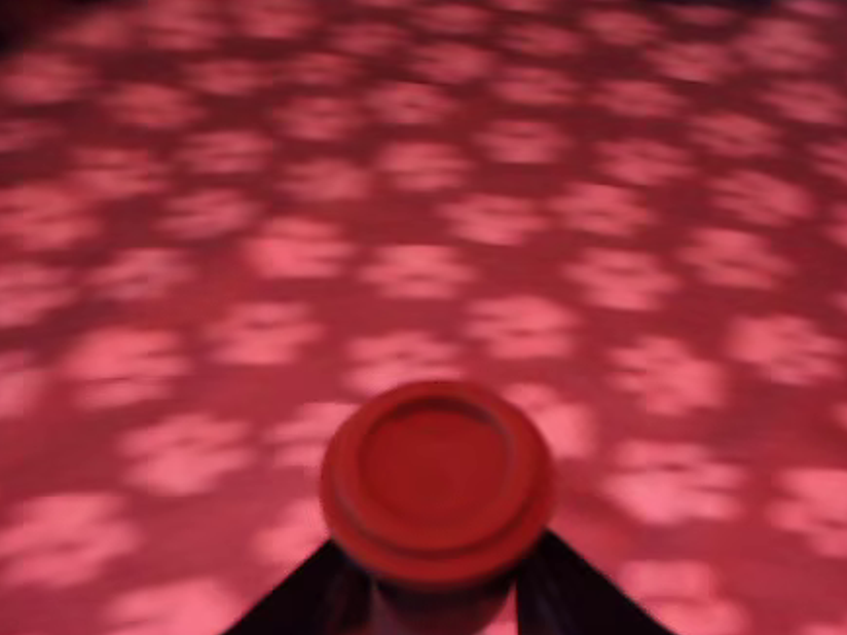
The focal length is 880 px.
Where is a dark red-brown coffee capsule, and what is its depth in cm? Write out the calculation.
Location: (433, 482)
Edge pixels: (436, 382), (436, 591)
Size in the image = 591 - 382 = 209 px
Physical size ≈ 2.6 cm
Distance from the camera = focal length × physical size / size in the image = 880 × 2.6 / 209 = 10.9 cm
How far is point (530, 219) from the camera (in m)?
0.33
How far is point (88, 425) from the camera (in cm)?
26.5
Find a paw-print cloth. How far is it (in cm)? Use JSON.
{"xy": [680, 189], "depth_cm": 34.0}
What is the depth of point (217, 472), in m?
0.25
